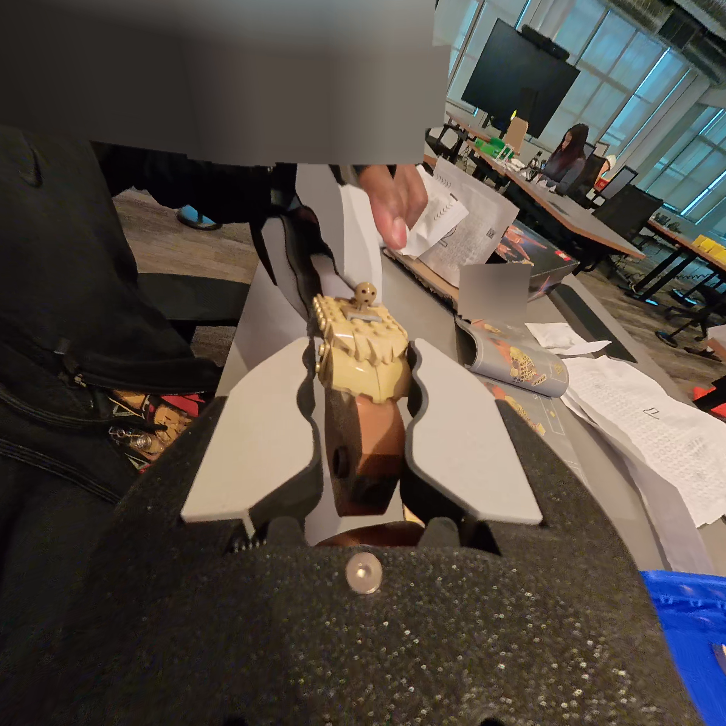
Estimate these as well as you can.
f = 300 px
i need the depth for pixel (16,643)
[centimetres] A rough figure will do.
roughly 14 cm

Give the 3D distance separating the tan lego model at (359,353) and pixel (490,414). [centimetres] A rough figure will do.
roughly 5 cm

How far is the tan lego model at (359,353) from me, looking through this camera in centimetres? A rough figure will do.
roughly 11 cm

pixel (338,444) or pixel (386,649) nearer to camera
pixel (386,649)

